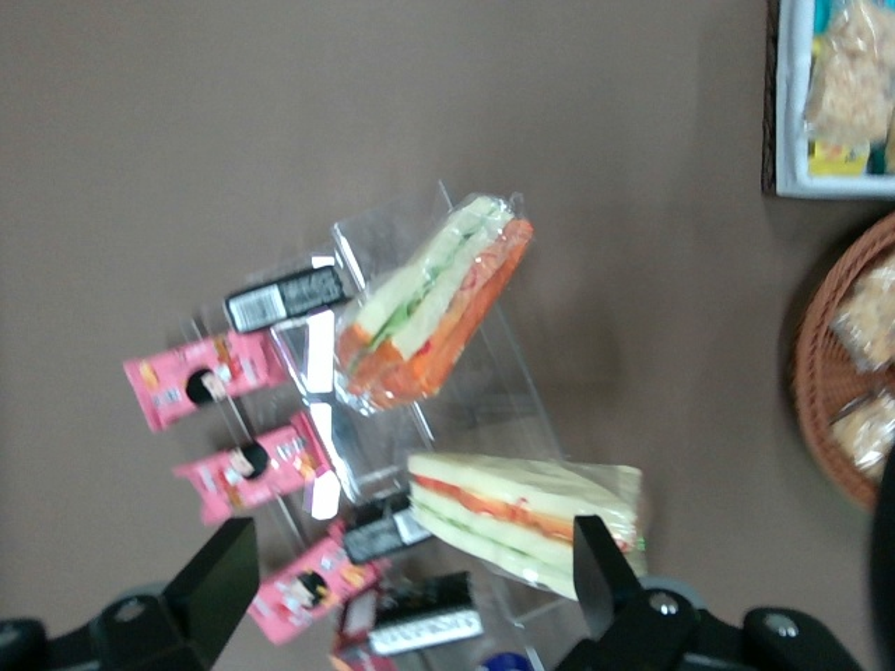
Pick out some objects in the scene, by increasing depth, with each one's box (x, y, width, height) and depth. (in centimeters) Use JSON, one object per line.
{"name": "wrapped sandwich", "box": [336, 196, 197, 215], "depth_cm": 23.9}
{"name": "wrapped sandwich", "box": [408, 453, 232, 147], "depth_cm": 29.1}
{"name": "pink snack packet", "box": [123, 331, 164, 101], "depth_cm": 42.2}
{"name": "wrapped bread", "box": [806, 0, 89, 145], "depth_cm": 42.7}
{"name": "pink snack packet", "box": [173, 412, 156, 114], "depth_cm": 43.0}
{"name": "pink snack packet", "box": [249, 523, 141, 121], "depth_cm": 43.8}
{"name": "white rectangular tray", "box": [776, 0, 119, 199], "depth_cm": 44.6}
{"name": "wrapped bread", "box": [832, 391, 63, 91], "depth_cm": 47.7}
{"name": "brown wicker basket", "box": [793, 212, 102, 297], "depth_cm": 48.5}
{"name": "clear plastic display rack", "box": [175, 185, 412, 486], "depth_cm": 49.9}

